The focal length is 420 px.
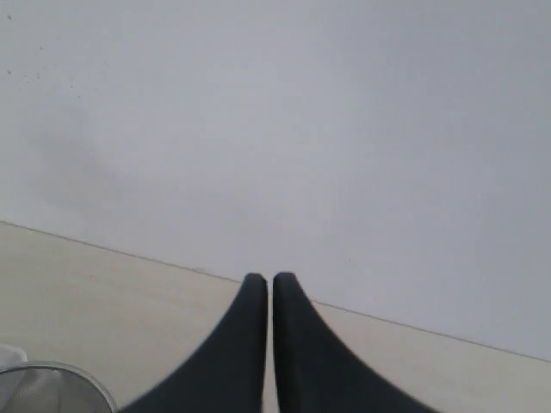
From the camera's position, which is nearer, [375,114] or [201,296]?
[375,114]

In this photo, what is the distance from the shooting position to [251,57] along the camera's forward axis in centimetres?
40.0

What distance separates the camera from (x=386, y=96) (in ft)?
1.268

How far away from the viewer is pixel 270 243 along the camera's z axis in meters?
0.561

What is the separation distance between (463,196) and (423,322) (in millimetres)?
216

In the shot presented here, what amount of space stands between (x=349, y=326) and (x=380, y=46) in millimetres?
374

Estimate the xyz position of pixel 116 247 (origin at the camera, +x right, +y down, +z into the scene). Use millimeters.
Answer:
(-243, 90, 657)

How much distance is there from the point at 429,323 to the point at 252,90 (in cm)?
38.3

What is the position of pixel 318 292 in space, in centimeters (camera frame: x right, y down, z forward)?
(6.1, 14.3, 59.0)

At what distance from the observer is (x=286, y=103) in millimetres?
421

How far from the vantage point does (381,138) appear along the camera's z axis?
0.417 m

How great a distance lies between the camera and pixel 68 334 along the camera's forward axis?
1.806ft

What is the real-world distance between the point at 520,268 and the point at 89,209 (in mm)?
561

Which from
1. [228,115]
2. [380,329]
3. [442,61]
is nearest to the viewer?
[442,61]

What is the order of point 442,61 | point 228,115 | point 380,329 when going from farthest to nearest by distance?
point 380,329
point 228,115
point 442,61

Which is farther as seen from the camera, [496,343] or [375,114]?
[496,343]

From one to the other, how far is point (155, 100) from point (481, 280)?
42.3cm

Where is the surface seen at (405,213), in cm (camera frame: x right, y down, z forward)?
(14.3, 2.7, 46.7)

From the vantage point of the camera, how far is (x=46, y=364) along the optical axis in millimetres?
445

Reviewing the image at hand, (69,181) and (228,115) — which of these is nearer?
(228,115)

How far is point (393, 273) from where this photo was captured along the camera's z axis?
0.528 meters

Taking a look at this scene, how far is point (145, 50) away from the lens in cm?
42.8

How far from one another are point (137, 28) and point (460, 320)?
0.509 m
